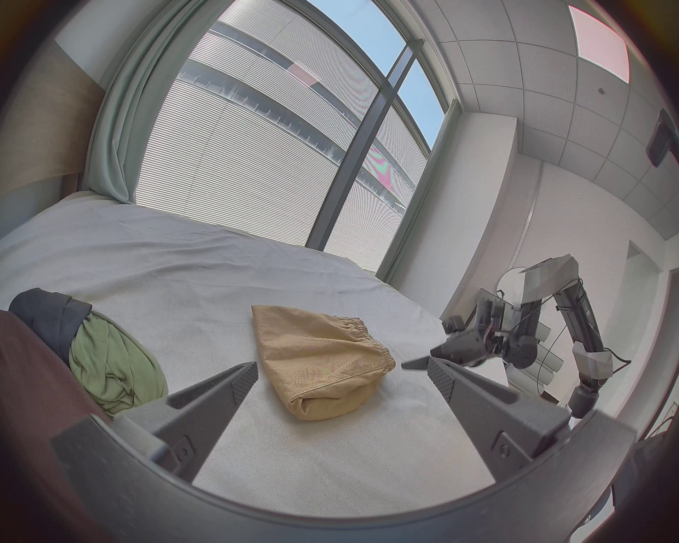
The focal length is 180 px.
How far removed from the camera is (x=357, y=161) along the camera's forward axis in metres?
1.325

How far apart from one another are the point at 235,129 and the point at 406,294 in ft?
7.116

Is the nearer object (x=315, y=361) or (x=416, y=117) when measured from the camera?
(x=315, y=361)

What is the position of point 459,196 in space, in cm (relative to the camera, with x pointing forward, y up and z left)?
(178.0, 86.0, -137.1)

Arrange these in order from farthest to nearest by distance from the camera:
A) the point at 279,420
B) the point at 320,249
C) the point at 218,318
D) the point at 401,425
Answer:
the point at 320,249
the point at 218,318
the point at 401,425
the point at 279,420

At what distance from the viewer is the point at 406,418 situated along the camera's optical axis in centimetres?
26.8

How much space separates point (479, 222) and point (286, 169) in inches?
76.54

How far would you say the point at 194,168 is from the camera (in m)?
0.751

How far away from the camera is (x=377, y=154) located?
149.1 cm

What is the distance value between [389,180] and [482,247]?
129.0cm

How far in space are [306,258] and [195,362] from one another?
0.864 meters

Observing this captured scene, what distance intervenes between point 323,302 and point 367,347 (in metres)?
0.284

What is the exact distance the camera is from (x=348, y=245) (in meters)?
1.746

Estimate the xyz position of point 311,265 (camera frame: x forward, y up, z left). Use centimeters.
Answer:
(96.3, 3.4, 14.6)

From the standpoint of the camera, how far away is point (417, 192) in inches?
75.54

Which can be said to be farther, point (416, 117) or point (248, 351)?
point (416, 117)

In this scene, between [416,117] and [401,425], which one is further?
[416,117]

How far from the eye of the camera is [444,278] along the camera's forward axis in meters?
1.833

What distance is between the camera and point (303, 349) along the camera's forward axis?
0.934 ft

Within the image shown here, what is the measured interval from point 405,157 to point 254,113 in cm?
156.6

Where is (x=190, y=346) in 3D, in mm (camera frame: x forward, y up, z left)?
(220, -114, 226)

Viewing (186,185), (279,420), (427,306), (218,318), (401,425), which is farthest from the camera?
(427,306)

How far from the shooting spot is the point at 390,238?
2114 mm
